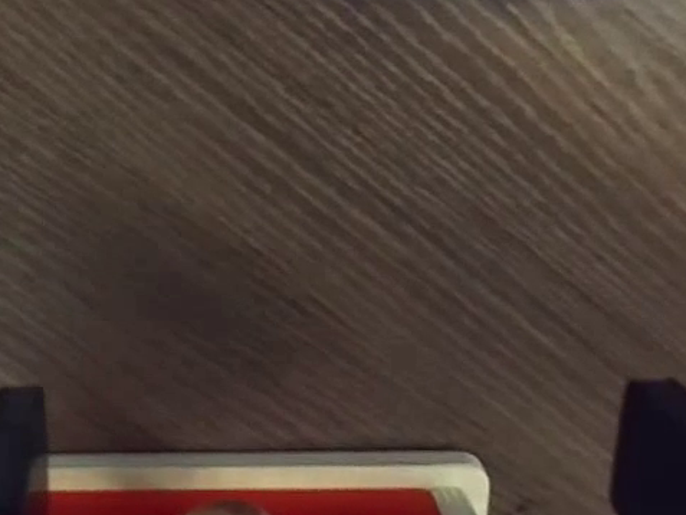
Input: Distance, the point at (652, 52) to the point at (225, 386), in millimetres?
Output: 141 mm
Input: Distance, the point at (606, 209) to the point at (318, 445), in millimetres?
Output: 102 mm
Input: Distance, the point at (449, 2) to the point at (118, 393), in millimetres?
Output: 138 mm
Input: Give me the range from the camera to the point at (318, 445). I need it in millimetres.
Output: That's 310 mm.
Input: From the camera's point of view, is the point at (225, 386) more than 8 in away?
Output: yep
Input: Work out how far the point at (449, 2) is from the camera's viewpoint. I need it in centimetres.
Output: Around 27.3 cm.
